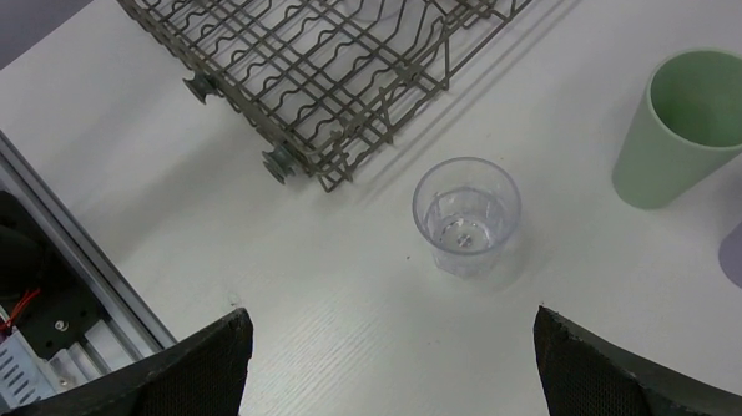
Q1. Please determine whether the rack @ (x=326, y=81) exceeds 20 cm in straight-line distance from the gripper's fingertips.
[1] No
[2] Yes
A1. [2]

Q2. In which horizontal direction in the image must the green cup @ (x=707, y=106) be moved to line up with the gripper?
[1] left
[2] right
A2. [1]

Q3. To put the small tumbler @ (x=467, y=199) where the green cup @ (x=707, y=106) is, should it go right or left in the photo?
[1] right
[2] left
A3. [1]

